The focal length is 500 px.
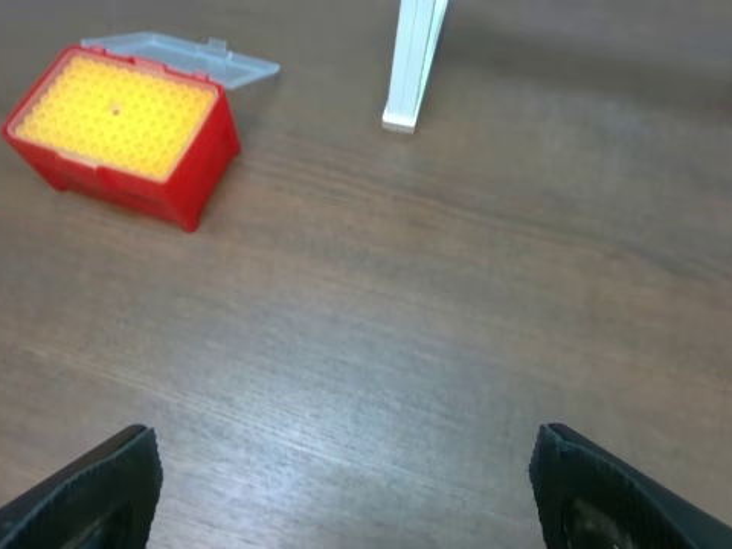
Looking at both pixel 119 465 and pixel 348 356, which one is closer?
pixel 119 465

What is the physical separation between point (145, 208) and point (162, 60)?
0.154 m

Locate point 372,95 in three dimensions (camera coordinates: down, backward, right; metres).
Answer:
(-0.143, -0.401, 0.005)

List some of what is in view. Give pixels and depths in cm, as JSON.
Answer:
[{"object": "tip box", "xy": [128, 136], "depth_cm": 30.6}, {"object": "stand", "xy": [417, 69], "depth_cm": 34.2}]

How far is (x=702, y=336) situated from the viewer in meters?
0.326

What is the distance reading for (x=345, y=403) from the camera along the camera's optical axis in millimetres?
302

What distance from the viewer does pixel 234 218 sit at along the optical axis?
0.351 metres

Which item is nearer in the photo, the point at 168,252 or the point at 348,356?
the point at 348,356

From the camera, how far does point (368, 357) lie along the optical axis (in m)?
0.314

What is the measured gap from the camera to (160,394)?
0.301 meters

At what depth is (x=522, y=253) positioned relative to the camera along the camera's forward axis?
347mm

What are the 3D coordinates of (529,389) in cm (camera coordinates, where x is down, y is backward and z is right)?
(7.1, -30.9, 10.0)

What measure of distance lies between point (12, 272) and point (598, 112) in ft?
1.469

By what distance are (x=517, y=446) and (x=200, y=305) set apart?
0.707ft

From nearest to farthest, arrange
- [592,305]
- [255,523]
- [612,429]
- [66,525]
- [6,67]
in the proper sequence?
[66,525], [255,523], [612,429], [592,305], [6,67]

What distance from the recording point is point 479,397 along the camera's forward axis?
30.6 centimetres

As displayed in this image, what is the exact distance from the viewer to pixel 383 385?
1.008 feet

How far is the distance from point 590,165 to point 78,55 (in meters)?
0.373
